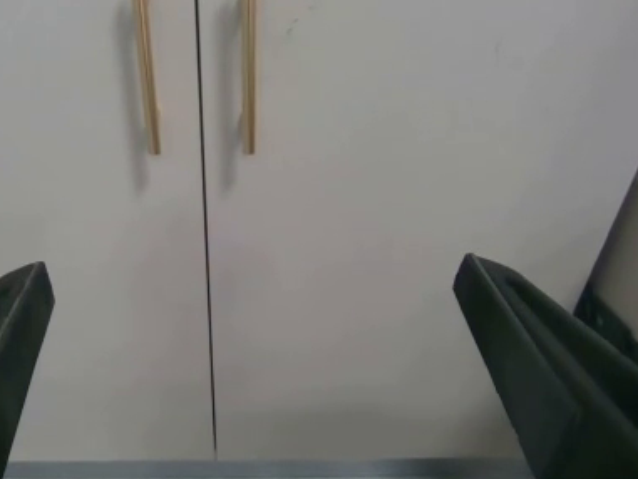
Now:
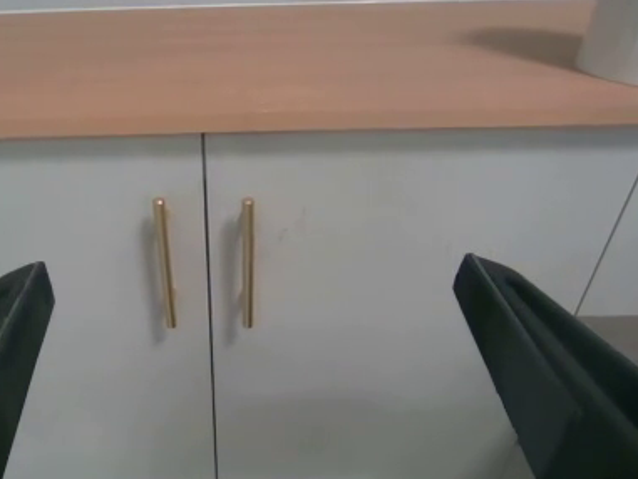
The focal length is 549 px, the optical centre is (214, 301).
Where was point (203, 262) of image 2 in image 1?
[193, 68]
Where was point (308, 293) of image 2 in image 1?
[322, 117]
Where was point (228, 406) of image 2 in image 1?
[225, 282]
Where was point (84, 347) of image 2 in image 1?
[52, 197]
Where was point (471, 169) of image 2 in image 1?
out of view
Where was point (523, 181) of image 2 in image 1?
out of view
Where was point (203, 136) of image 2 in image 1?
out of view
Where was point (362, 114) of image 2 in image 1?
out of view
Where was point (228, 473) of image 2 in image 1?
[226, 377]
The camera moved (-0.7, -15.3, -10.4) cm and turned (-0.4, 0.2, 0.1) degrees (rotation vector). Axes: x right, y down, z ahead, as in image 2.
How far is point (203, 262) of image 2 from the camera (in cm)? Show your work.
In image 1: (193, 68)
Lens distortion: small
With the camera's turn undone = (193, 68) rotated by (0.4, -0.2, -0.1) degrees = (191, 63)
Parallax in y = 63 − 262 = -199 px
Pixels from centre = 63 − 301 = -238 px
Depth = (focal length × move down − pixels from centre × move ahead) ÷ parallax = (549 × (-15.3) − (-238) × (-10.4)) ÷ (-199) = (-8399.7 − 2475.2) ÷ (-199) = -10874.9 ÷ (-199) = 54.6 cm
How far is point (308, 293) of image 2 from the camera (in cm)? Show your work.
In image 1: (322, 117)
Lens distortion: small
With the camera's turn undone = (322, 117) rotated by (0.4, -0.2, -0.1) degrees = (320, 113)
Parallax in y = 113 − 293 = -180 px
Pixels from centre = 113 − 301 = -188 px
Depth = (focal length × move down − pixels from centre × move ahead) ÷ parallax = (549 × (-15.3) − (-188) × (-10.4)) ÷ (-180) = (-8399.7 − 1955.2) ÷ (-180) = -10354.9 ÷ (-180) = 57.5 cm
